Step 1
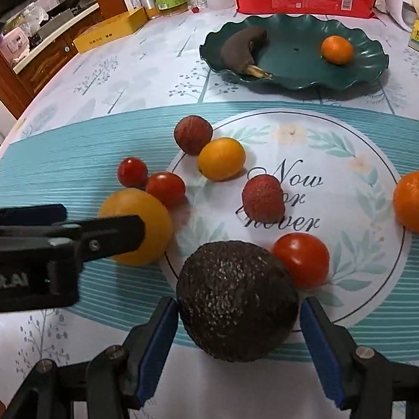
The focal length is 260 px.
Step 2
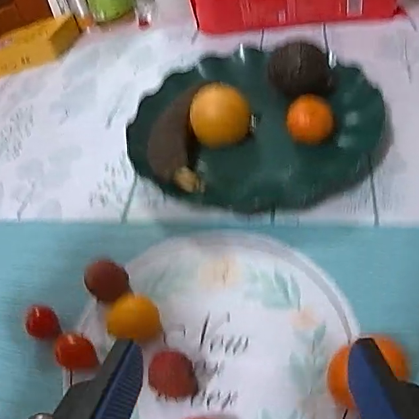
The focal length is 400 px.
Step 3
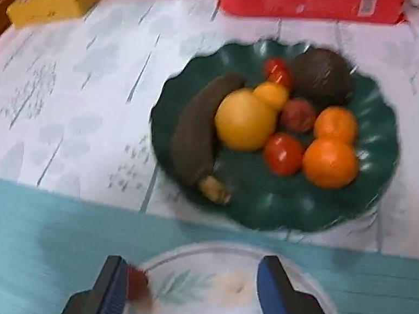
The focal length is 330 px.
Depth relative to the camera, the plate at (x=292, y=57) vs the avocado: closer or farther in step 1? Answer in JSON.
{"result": "farther"}
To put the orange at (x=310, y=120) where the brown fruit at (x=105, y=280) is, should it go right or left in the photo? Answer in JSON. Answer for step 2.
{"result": "left"}
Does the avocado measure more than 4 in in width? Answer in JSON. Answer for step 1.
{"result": false}
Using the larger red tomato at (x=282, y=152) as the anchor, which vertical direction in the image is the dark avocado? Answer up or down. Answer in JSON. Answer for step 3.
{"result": "up"}
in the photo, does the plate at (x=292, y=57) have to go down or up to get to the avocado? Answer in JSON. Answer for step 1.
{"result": "down"}
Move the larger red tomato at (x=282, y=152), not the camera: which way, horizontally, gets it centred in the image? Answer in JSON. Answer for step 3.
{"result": "left"}
